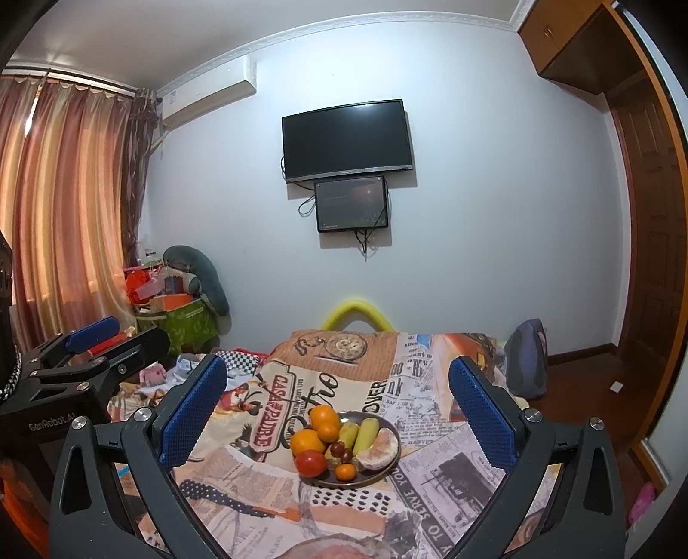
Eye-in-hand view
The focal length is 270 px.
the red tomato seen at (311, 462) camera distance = 0.34 m
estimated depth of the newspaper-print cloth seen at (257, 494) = 0.32 m
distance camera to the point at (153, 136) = 1.65 m
